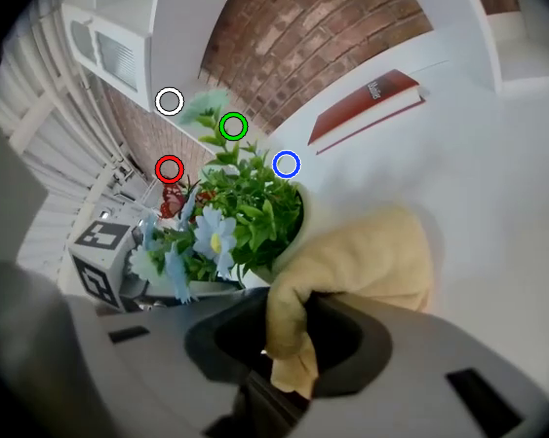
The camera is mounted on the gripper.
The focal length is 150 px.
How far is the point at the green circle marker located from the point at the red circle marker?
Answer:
199 cm.
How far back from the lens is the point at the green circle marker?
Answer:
56 cm.
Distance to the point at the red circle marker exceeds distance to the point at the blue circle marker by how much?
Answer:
145 cm.
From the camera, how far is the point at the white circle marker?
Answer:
41 cm.
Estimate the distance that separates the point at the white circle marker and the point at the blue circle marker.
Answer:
53 cm.
